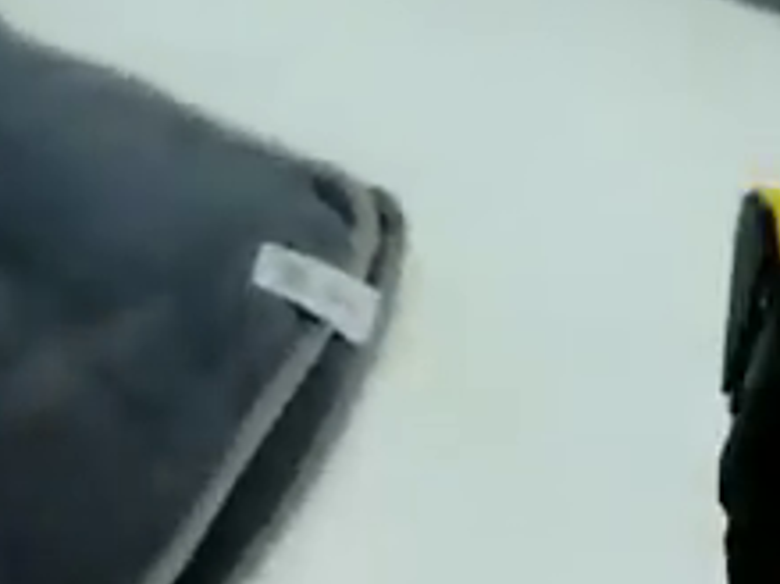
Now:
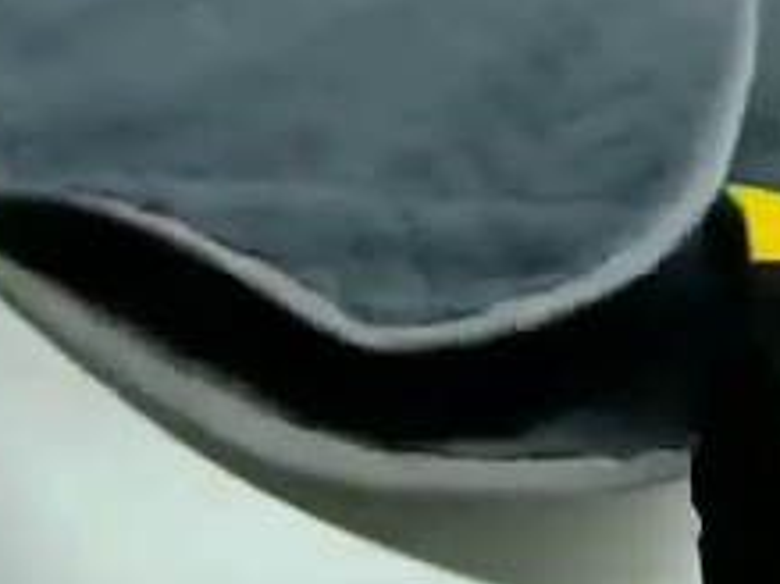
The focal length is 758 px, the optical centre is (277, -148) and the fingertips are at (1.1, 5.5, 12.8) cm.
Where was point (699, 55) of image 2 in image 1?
[127, 543]
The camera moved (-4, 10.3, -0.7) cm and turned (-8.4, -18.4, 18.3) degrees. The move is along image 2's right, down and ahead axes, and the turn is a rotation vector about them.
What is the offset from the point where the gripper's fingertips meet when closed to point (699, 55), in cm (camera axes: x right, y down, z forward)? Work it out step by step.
Match in image 1: (127, 543)
Lens distortion: too large to triangulate
Depth ≈ 15.8 cm
Right of the camera ≈ 10.2 cm
Down from the camera ≈ 4.9 cm
From the fingertips = (right, down, depth) − fingertips = (10.2, 4.9, 15.8) − (1.1, 5.5, 12.8) = (9.1, -0.6, 3.0) cm
Between the fingers? no
